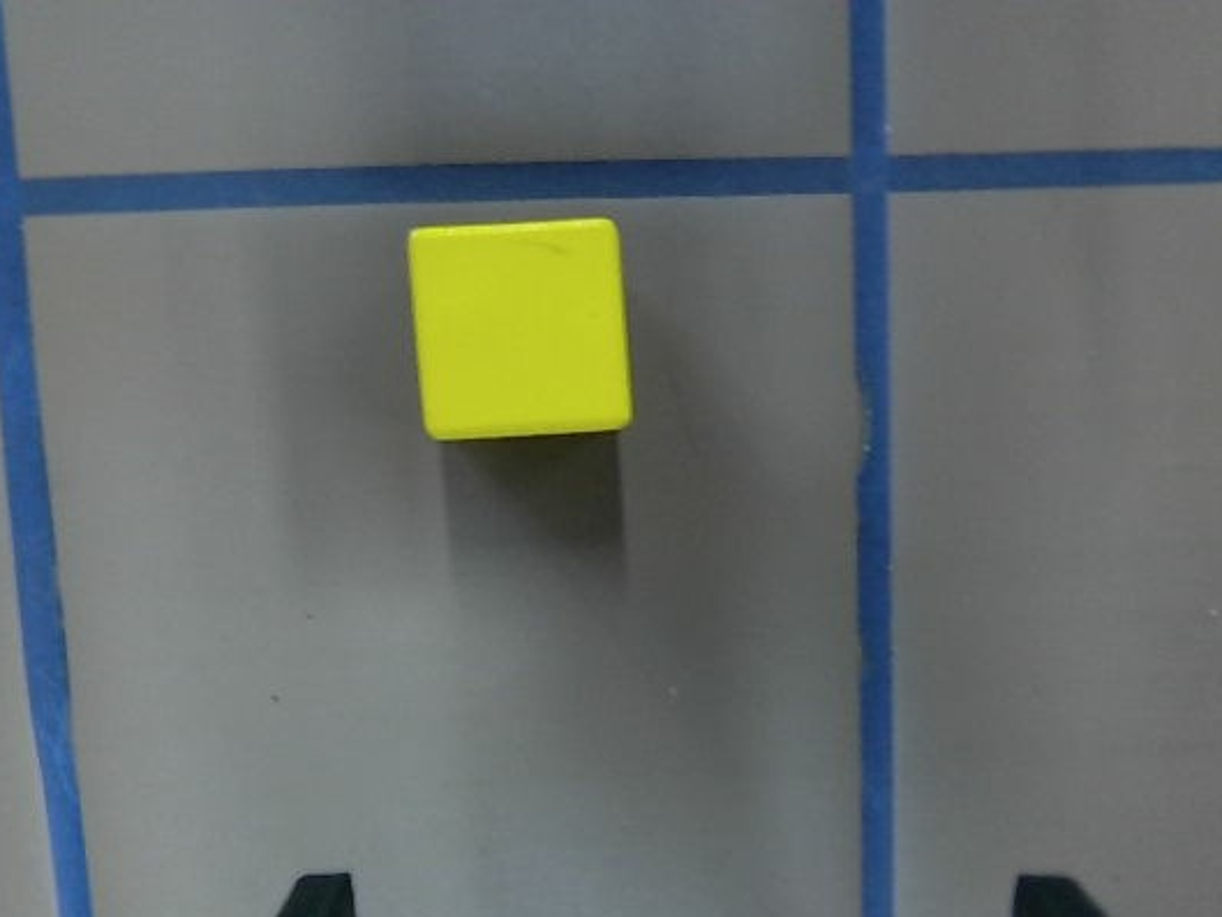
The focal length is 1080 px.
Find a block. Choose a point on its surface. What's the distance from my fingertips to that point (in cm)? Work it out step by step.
Where the fingertips would meet: at (662, 814), depth: about 15.9 cm
Block: at (516, 301), depth: about 25.4 cm
Ahead = object depth - fingertip depth = 25.4 - 15.9 = 9.5 cm
Right of the fingertips: about -2.8 cm
Down from the fingertips: about -9.8 cm
Straight-line distance = sqrt(ahead^2 + right^2 + down^2) = sqrt(9.5^2 + (-2.8)^2 + (-9.8)^2) = 13.9 cm
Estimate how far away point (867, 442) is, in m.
0.314
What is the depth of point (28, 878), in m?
0.323
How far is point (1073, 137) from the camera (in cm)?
30.3
